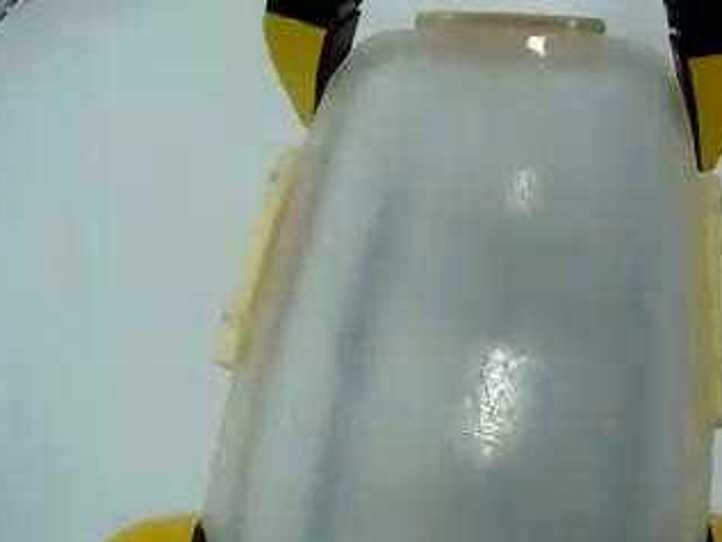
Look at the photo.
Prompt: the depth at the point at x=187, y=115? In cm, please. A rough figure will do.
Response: around 28 cm

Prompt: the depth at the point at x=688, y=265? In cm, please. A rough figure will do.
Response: around 9 cm

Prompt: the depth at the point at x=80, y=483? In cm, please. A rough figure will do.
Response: around 19 cm

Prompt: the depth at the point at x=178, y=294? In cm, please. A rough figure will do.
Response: around 22 cm

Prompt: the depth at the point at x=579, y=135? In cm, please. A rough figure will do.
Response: around 11 cm

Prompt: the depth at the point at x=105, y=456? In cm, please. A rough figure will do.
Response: around 19 cm

